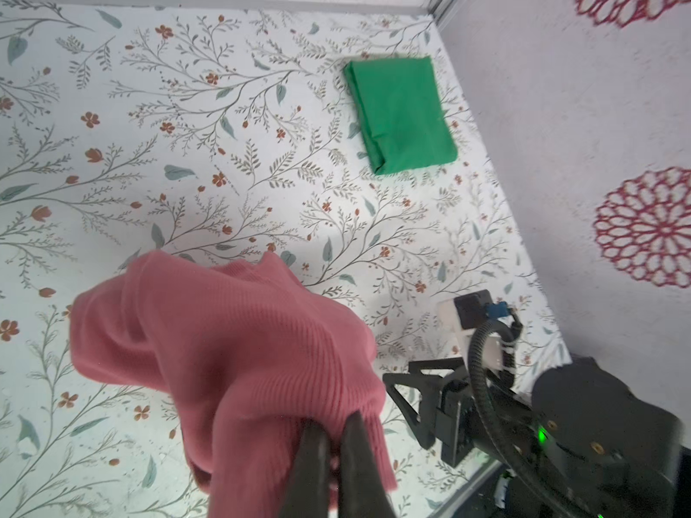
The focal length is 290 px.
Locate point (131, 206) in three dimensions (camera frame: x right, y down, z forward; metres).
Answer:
(-0.233, -0.054, 0.308)

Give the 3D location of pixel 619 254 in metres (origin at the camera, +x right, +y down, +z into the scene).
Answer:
(0.458, -0.008, 0.499)

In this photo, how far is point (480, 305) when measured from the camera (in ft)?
0.947

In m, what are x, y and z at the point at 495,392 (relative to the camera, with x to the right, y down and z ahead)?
(0.143, 0.120, 0.283)

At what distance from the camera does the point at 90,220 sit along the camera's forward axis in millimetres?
291

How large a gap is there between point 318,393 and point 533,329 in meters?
0.565

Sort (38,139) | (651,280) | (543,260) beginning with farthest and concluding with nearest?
(543,260) > (651,280) > (38,139)

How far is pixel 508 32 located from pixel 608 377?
0.587 m

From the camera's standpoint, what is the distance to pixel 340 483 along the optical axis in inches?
2.64

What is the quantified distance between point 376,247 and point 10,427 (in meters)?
0.412

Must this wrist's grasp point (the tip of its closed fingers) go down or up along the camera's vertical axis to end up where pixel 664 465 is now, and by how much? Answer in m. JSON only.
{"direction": "down", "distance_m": 0.050}

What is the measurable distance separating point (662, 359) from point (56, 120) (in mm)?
900

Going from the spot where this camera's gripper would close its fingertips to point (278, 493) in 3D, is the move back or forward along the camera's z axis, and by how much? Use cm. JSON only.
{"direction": "back", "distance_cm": 1.8}

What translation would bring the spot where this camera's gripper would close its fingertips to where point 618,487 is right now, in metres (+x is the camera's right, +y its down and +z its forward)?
(0.164, 0.075, 0.081)

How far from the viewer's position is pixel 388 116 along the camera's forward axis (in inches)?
17.31

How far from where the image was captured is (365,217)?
0.429m

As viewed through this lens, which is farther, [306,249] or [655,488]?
[306,249]

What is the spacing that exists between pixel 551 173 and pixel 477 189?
0.466 ft

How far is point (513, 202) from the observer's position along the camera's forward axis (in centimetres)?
61.7

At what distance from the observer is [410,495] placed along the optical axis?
0.377 meters

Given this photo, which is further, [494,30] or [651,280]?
[494,30]

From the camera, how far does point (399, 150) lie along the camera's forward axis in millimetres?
432

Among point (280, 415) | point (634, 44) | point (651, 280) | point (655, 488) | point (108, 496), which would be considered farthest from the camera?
point (651, 280)

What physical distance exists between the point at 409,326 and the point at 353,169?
23.3cm

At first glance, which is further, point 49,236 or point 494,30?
point 494,30

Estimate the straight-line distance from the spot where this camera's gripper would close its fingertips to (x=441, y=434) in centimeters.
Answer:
22.6

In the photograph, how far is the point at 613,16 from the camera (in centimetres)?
42.4
